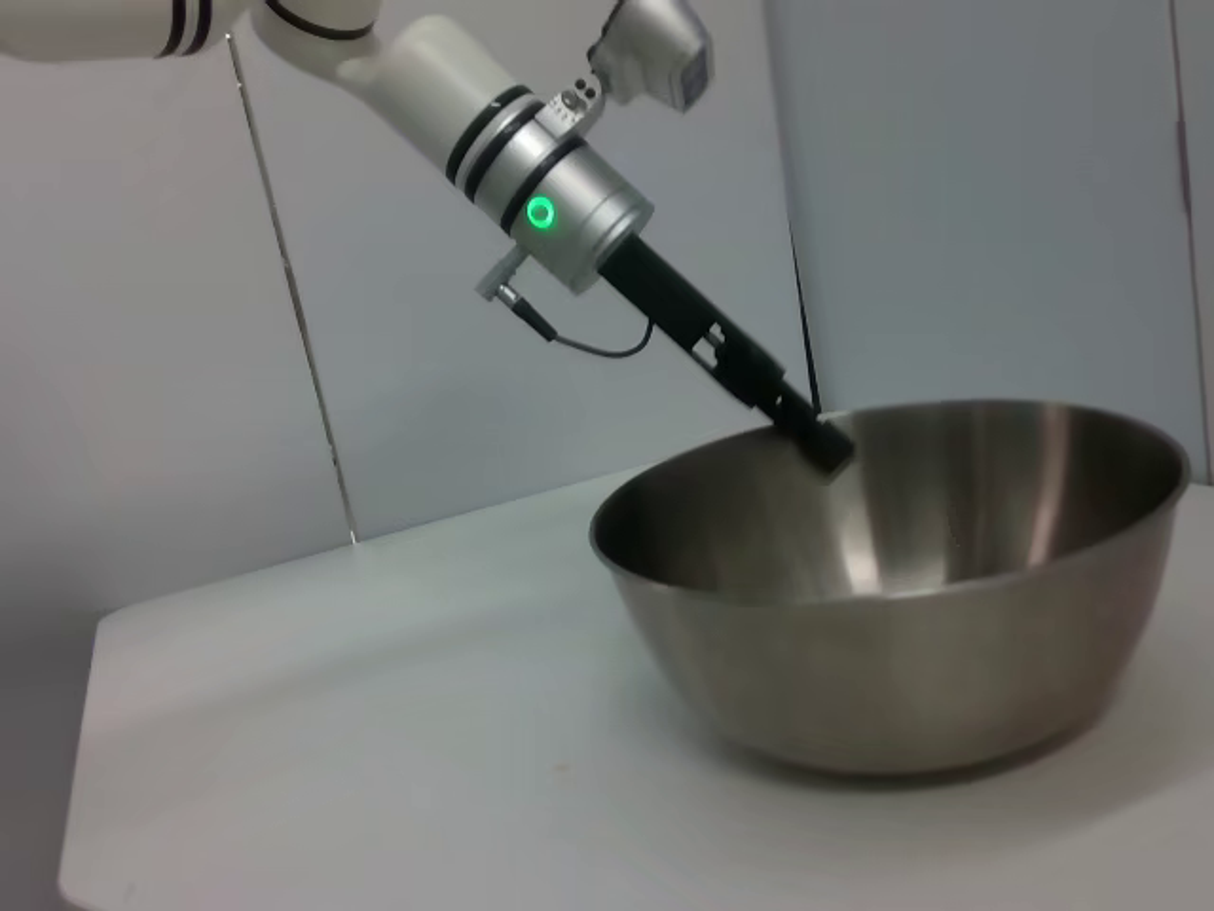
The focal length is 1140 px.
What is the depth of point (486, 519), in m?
0.90
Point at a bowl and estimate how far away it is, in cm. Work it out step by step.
Pixel: (934, 608)
Opposite edges: (630, 611), (1161, 570)
Apparent size = sqrt((1161 - 630)^2 + (611 - 570)^2) = 533 px
Real size ≈ 19.1 cm
Depth = focal length * real size / apparent size = 1140 * 19.1 / 533 = 40.9 cm
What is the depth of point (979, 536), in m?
0.53
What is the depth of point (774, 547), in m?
0.56
